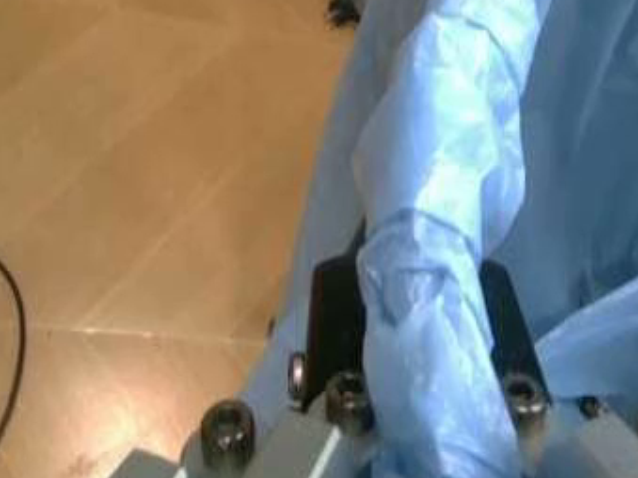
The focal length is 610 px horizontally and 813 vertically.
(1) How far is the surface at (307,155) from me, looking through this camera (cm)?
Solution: Roughly 97.2 cm from the viewpoint.
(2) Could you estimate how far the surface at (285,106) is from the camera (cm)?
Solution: Around 99.8 cm.
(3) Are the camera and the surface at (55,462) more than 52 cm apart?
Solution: Yes
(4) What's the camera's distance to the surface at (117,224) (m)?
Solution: Around 0.891 m.
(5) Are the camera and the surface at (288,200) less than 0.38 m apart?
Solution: No
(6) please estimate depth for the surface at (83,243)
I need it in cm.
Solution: Estimated at 87.4 cm.
